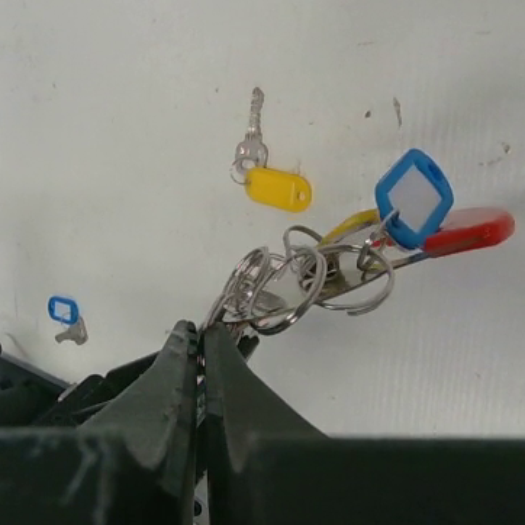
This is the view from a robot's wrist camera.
If my eyes are on the blue tag @ 63,308 and I'm where the camera is, should I glance left or right to spot the yellow tag @ 271,187?

Right

To remove the blue tag @ 63,308 from the shot by discarding one half, left or right, which half goes?

Left

If you rotated this photo by 180 degrees, would the blue tag @ 63,308 be the higher of the two, compared with the key @ 253,151?

Yes

